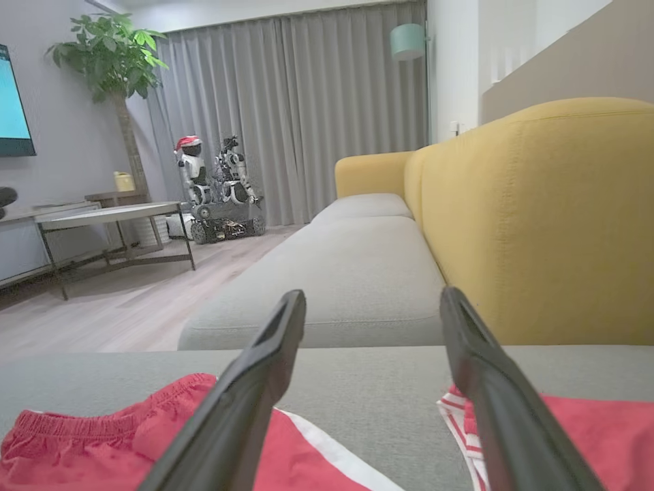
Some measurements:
**Question:** Straight-line distance, the shorts at (101,443) to the low table at (116,215)? A rough figure will do.
**Answer:** 7 feet

**Question:** Straight-line distance, the spot at pixel (16,390) to the spot at pixel (205,239)? A rough figure will do.
**Answer:** 10 feet

**Question:** Straight-line distance, the spot at pixel (400,211) to the spot at pixel (58,331)? A rough figure will do.
**Answer:** 6 feet

**Question:** Straight-line distance, the spot at pixel (612,456) to the spot at pixel (247,62)? A rough figure will do.
**Answer:** 14 feet

**Question:** From the camera, how far is the shorts at (101,443)? A rough figure will do.
**Answer:** 1 foot

